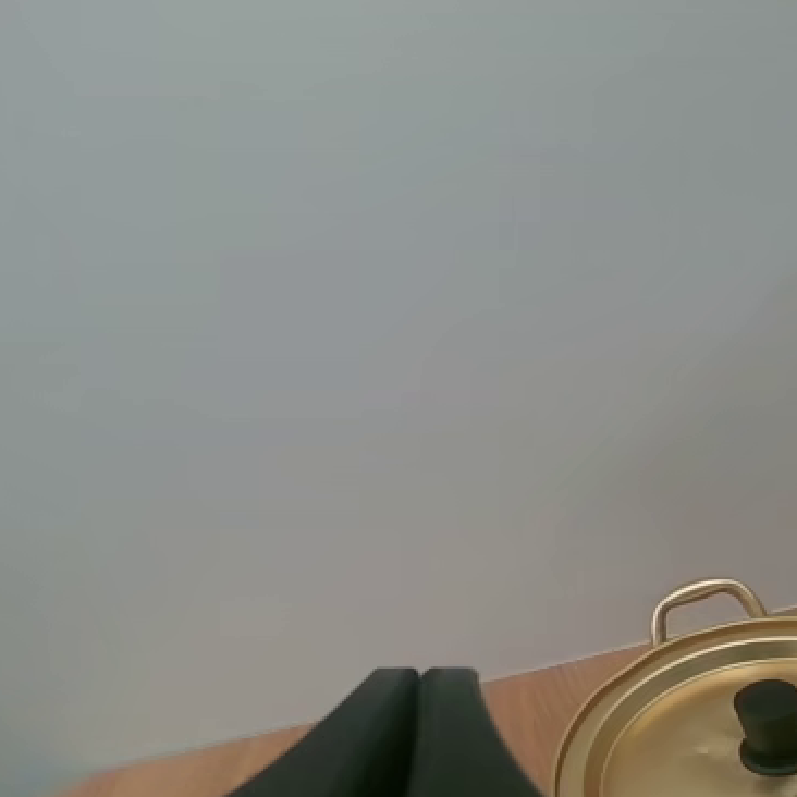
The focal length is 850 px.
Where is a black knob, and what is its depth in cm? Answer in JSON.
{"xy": [782, 745], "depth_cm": 29.4}
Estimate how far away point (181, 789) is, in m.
0.510
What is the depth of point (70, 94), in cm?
38.5
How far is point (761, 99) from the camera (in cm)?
39.8
